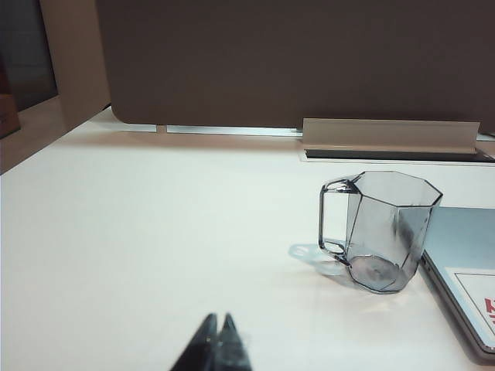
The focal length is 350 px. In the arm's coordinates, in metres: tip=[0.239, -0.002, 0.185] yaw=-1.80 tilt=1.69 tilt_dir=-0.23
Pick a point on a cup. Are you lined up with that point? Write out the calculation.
Cup: pixel (384, 230)
Spot straight below the gripper: below the image
Error right in the image ~ 0.125 m
Error up in the image ~ 0.205 m
Image right, in the arm's axes = (cos(yaw), sin(yaw)) = (cos(-1.80), sin(-1.80)) = (-0.227, -0.974)
Image up, in the arm's axes = (-sin(yaw), cos(yaw)) = (0.974, -0.227)
Move = error right * image right + error up * image up = 0.125 * (-0.227, -0.974) + 0.205 * (0.974, -0.227) = (0.171, -0.168) m
Goal = tip + move = (0.239, -0.002) + (0.171, -0.168) = (0.410, -0.170) m
Distance to move = sqrt(0.171**2 + (-0.168)**2) = 0.240 m
Lined up (within 0.02 m)? 0.240 >= 0.02, so no
